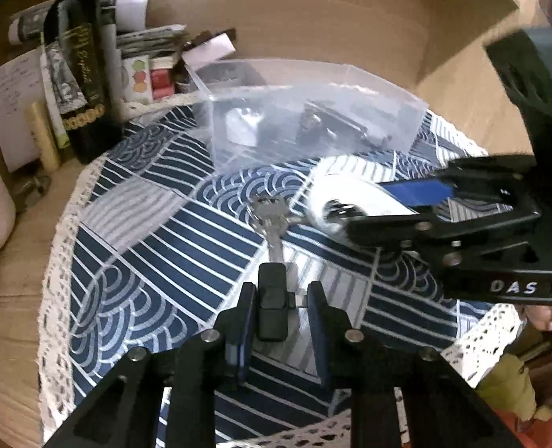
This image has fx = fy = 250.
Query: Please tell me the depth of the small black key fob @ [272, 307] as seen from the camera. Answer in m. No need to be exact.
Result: 0.12 metres.
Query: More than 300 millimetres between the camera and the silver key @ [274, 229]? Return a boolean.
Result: False
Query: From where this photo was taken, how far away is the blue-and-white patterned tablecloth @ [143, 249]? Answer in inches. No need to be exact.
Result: 6 inches.
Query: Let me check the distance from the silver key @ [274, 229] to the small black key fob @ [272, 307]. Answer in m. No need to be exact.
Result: 0.06 metres.
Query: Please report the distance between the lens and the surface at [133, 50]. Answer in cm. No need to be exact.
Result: 20 centimetres.
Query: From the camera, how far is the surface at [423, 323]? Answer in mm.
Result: 125 millimetres.
